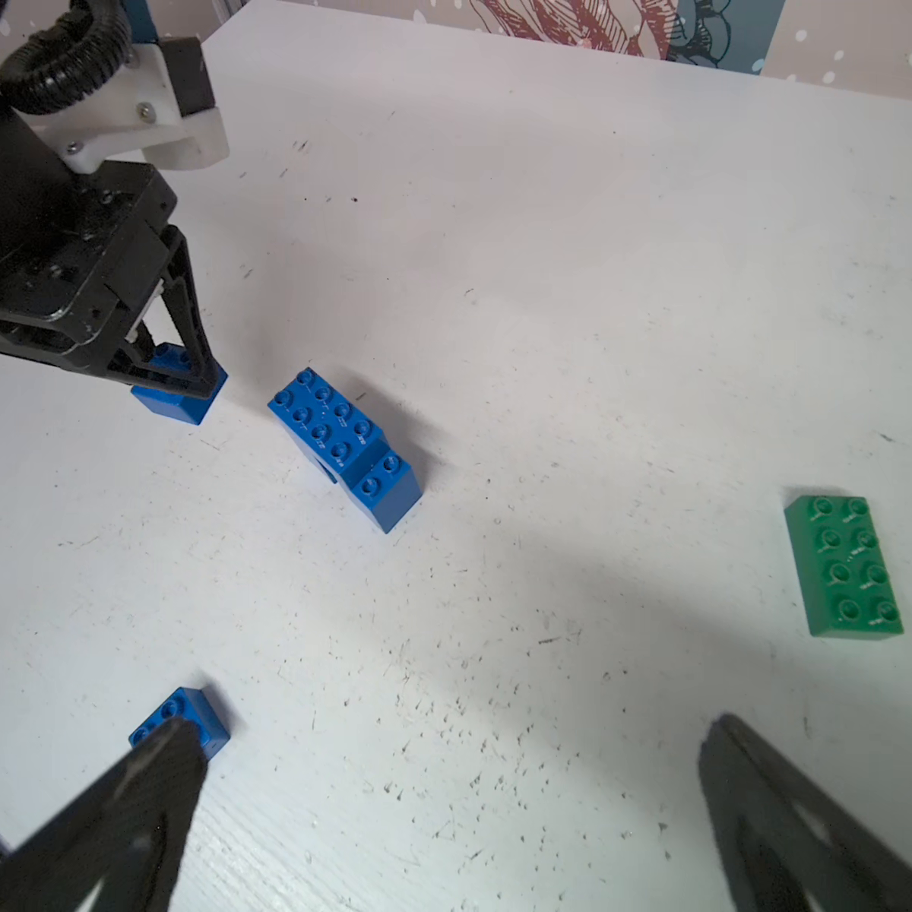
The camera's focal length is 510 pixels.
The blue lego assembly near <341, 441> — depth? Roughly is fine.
approx. 27 centimetres

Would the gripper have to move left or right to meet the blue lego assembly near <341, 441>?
left

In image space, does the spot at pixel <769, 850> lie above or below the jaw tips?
below

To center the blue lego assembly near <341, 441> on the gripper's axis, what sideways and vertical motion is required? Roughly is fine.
left 6 centimetres, then down 3 centimetres

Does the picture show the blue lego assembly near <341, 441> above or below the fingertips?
above

